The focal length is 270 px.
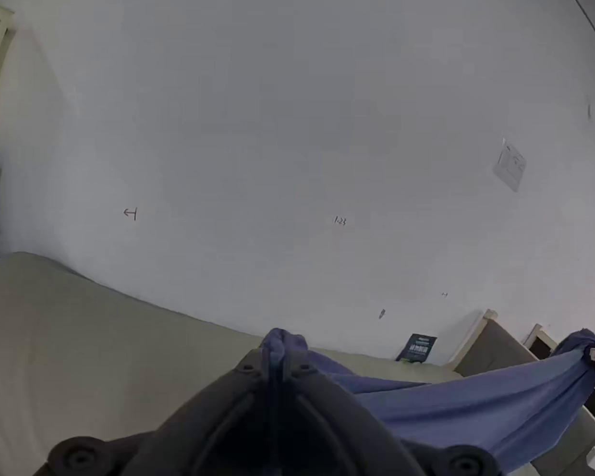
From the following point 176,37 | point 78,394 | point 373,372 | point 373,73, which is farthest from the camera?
point 373,372

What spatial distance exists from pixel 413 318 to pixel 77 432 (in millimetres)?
1165

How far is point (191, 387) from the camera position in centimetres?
57.8

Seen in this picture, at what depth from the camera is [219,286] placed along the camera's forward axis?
2.810 feet

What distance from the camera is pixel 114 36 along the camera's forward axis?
554 millimetres

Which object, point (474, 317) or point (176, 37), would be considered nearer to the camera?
point (176, 37)

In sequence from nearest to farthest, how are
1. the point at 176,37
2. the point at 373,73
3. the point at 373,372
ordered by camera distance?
the point at 176,37, the point at 373,73, the point at 373,372

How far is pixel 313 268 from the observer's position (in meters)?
0.898

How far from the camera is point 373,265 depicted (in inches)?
36.80

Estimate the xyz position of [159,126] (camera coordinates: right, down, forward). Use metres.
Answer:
(-0.398, -0.327, 0.681)

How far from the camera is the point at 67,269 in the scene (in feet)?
2.388

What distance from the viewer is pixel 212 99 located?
26.98 inches

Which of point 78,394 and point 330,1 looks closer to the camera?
point 78,394

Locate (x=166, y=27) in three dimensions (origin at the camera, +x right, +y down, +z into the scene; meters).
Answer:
(-0.374, -0.629, 0.583)

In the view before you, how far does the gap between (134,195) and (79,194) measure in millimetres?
213

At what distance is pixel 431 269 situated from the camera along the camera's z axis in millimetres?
985

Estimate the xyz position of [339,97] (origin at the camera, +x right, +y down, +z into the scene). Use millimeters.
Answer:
(129, -417, 740)

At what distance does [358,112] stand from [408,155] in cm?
22.2

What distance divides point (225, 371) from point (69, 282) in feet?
1.934

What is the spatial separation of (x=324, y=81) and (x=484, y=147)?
0.669 meters

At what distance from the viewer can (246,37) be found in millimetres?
640

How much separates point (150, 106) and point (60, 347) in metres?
0.702

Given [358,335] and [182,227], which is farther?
[358,335]
